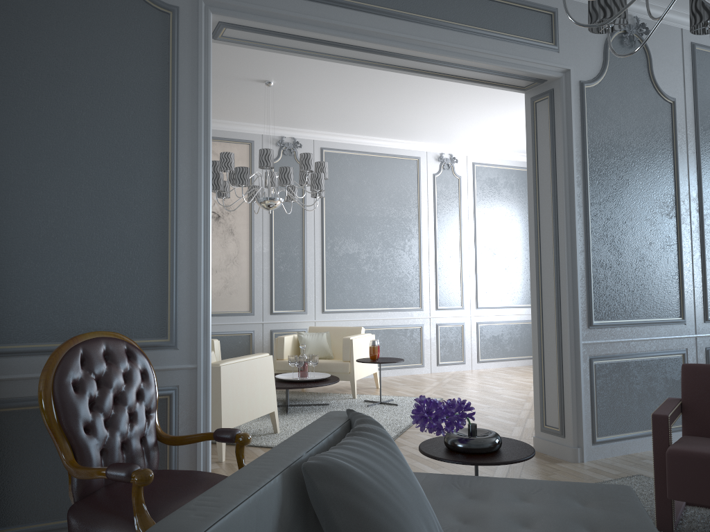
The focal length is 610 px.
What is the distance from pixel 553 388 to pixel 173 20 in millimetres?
2785

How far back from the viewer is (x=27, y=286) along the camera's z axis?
231 cm

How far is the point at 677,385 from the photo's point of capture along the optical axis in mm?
3793

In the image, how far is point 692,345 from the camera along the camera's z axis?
3.88 metres

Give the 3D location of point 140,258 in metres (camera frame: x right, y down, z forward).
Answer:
(-0.87, 0.01, 2.49)

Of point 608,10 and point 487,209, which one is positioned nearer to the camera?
point 608,10

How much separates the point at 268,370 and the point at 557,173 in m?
2.23

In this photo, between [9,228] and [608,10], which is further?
[9,228]

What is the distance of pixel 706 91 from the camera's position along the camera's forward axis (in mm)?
4087

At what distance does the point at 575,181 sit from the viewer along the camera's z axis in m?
3.52

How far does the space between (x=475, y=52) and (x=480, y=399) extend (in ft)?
10.7

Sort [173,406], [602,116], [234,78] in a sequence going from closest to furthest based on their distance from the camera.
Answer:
[173,406] → [602,116] → [234,78]

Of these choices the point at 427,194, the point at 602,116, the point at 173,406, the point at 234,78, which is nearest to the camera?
the point at 173,406

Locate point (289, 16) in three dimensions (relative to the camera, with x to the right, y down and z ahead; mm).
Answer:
(-302, -1102, 2833)

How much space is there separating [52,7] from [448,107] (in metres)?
4.16

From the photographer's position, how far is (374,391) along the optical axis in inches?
235

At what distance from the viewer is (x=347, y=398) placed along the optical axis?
5527mm

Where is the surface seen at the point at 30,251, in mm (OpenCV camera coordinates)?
(-1224, -13, 2317)

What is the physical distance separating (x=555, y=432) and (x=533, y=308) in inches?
28.6

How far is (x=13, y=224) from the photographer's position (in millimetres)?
2299

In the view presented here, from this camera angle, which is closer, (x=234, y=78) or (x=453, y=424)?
(x=453, y=424)

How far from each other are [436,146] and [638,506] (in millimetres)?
6137

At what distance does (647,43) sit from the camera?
3.87 meters
